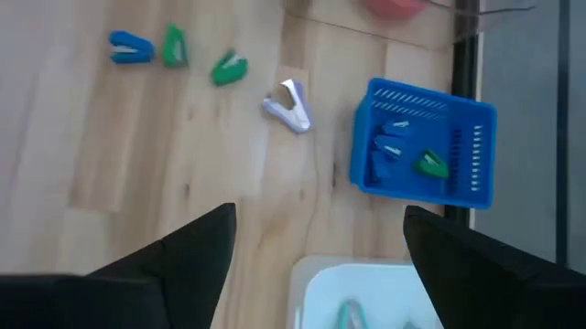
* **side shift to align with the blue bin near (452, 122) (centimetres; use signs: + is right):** 18.2
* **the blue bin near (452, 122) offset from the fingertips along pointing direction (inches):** 10.2
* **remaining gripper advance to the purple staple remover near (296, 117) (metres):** 0.219
